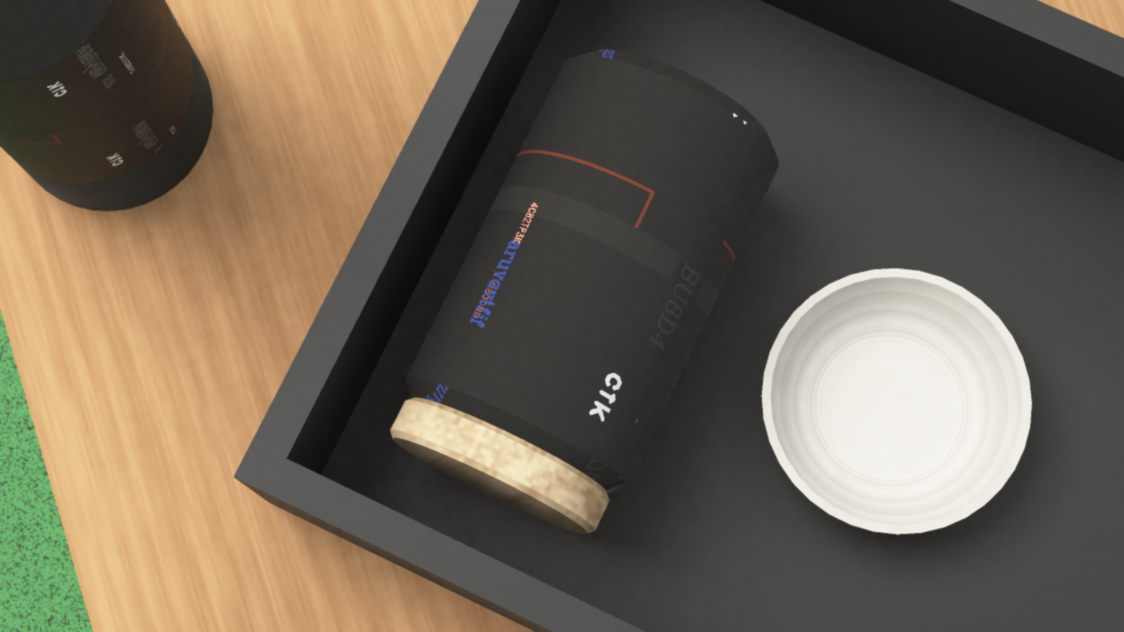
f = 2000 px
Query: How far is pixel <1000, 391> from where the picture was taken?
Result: 70.5 cm
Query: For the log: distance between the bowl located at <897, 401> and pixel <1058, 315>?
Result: 6.8 cm
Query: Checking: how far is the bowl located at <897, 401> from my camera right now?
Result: 71.5 cm
